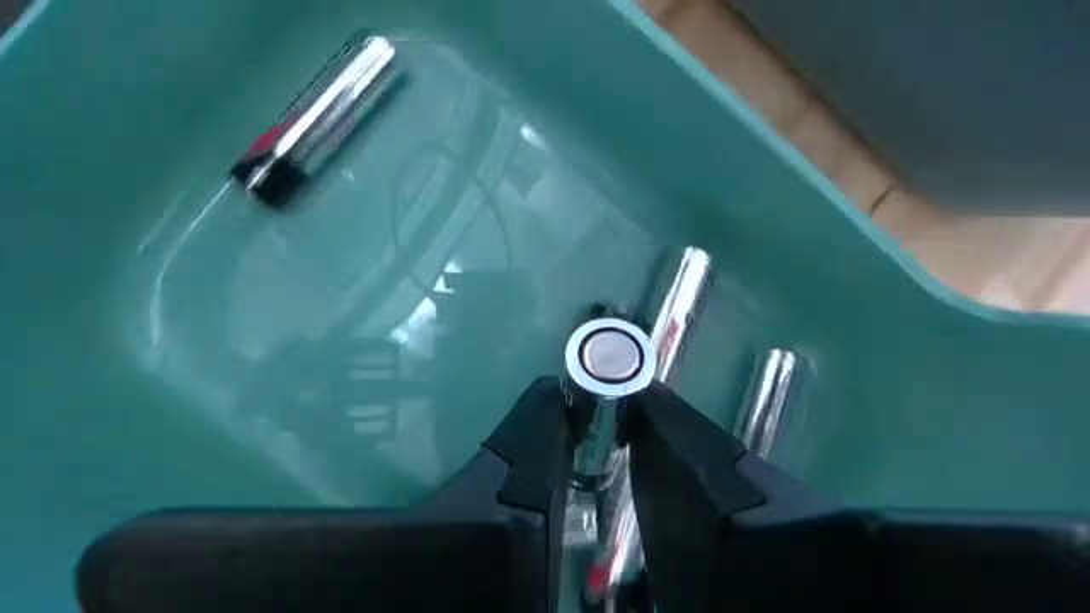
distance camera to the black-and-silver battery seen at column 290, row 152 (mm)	132
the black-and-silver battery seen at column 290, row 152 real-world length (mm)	49
